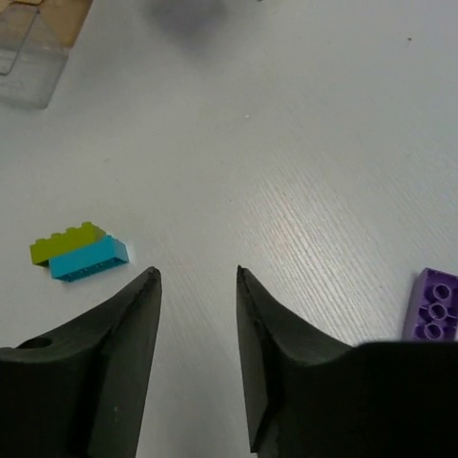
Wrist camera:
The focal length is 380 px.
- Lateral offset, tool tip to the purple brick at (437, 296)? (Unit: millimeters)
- I'd say 185 millimeters to the right.
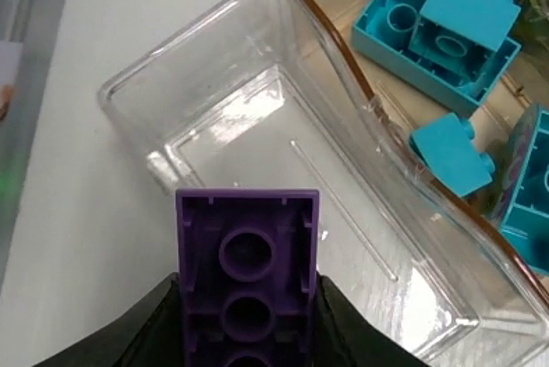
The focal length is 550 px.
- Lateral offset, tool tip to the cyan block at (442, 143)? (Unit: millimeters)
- I'd say 72 millimeters to the right.
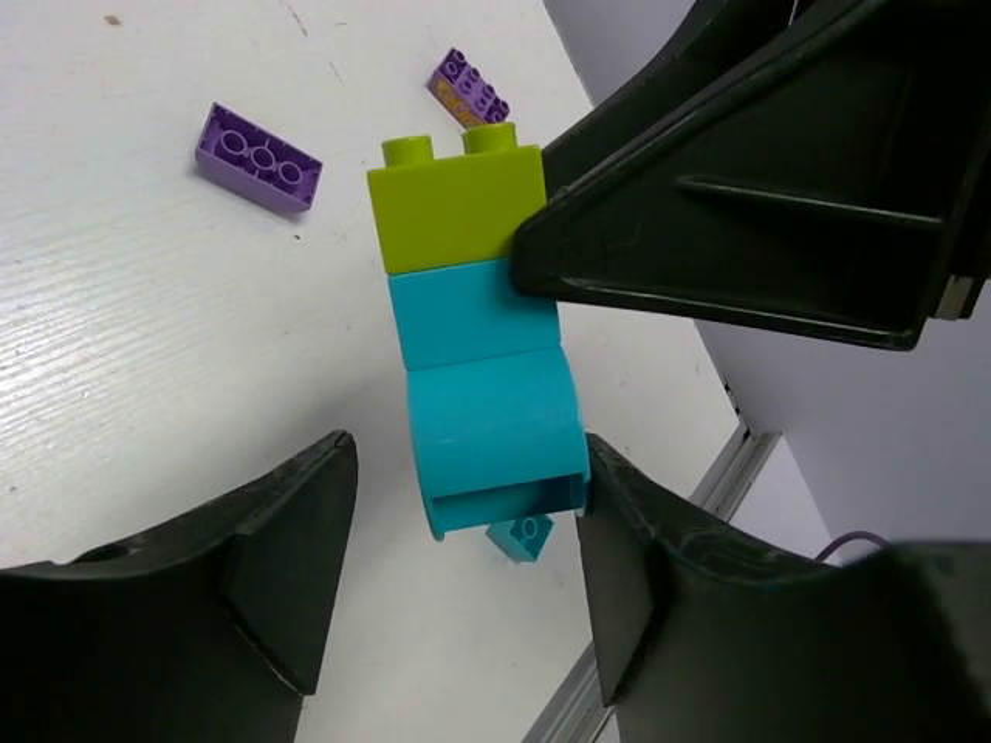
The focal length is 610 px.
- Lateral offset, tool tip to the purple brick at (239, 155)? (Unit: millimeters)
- I'd say 125 millimeters to the left.
